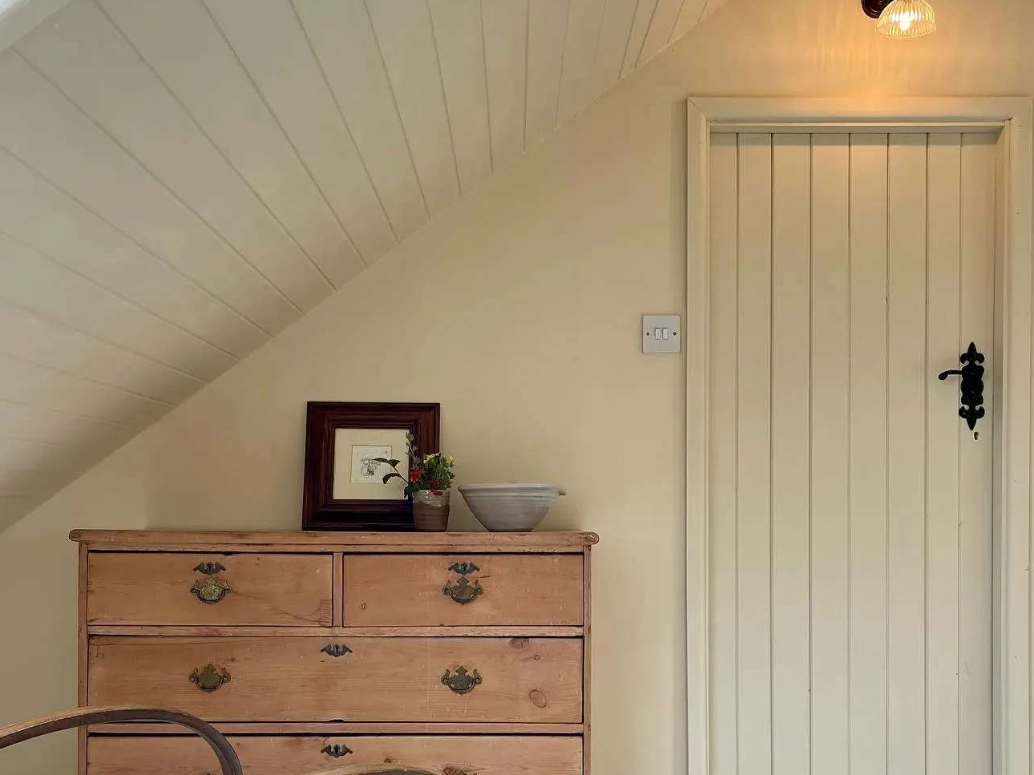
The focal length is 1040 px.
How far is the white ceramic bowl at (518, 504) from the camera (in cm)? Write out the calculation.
Opposite edges: (459, 492), (565, 492)
Actual span: about 24.1 cm
Span in pixels = 565 - 459 = 106 px
Distance from the camera = focal length * actual span / span in pixels = 1040 * 24.1 / 106 = 236.5 cm
